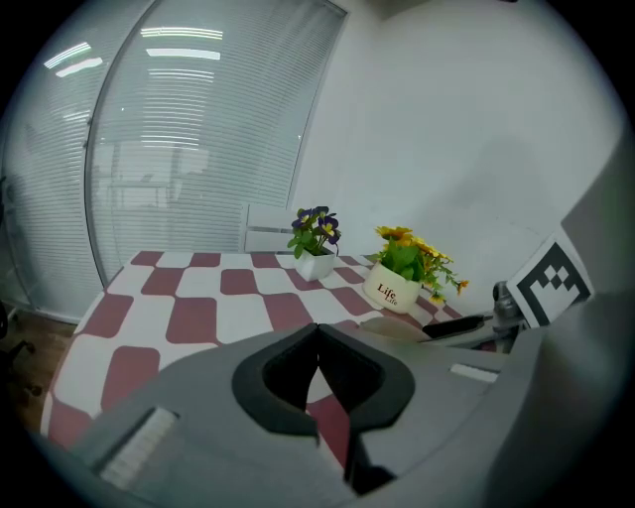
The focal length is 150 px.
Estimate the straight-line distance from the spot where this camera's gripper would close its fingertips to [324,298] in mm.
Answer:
173

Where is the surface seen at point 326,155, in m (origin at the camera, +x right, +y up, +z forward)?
(0.049, 0.544, 0.748)

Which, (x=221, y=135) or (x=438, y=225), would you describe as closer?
(x=438, y=225)

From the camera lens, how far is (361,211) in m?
0.693

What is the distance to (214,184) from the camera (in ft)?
1.885

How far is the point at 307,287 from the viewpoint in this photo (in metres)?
0.299

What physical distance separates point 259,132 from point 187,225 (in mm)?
561

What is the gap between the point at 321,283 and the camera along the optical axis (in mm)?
328

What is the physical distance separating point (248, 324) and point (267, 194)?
0.689m

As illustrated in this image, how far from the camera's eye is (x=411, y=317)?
27.5cm

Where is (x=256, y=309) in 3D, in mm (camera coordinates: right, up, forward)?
(-93, -85, 210)

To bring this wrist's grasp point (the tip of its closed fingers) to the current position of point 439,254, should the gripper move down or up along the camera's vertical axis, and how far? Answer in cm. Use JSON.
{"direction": "up", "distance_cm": 5.0}

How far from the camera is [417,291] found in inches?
10.68

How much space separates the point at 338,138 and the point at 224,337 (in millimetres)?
979

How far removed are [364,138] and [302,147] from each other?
0.330 metres

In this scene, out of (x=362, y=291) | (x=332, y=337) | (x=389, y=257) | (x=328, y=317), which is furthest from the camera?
(x=362, y=291)

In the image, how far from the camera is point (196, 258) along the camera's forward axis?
0.918 feet

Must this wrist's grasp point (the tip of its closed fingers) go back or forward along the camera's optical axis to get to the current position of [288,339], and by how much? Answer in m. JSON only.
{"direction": "back", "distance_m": 0.028}

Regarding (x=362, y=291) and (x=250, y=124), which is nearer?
(x=362, y=291)

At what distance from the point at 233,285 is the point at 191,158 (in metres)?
0.661

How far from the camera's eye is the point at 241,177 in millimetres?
622

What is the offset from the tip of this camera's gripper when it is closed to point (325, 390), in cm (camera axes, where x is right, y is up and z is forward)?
(0.0, -9.1, 1.5)

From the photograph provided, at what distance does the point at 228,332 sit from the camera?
0.519 ft

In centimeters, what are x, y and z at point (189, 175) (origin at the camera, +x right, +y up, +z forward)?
(-57.2, 34.5, 49.7)

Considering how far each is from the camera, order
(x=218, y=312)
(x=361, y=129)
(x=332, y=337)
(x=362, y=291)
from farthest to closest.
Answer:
(x=361, y=129) > (x=362, y=291) > (x=218, y=312) > (x=332, y=337)

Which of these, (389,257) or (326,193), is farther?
(326,193)

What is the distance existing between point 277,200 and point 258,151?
10.46 inches
